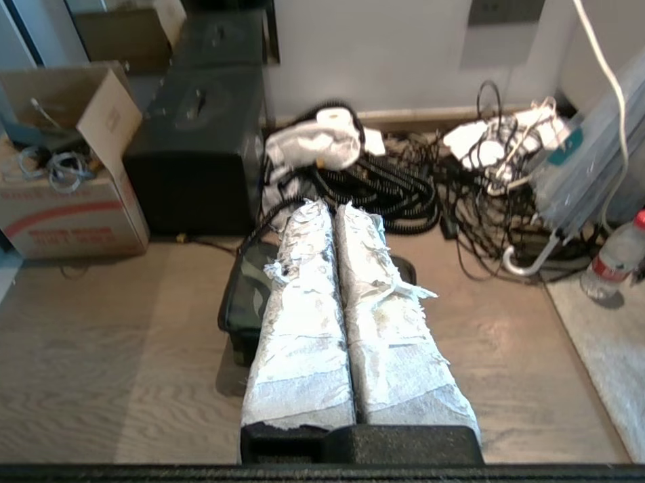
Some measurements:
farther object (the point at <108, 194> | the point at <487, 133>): the point at <487, 133>
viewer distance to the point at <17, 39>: 1025 millimetres
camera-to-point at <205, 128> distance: 916 millimetres
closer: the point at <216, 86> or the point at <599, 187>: the point at <599, 187>
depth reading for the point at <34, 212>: 888 millimetres
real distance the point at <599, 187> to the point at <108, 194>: 923 millimetres
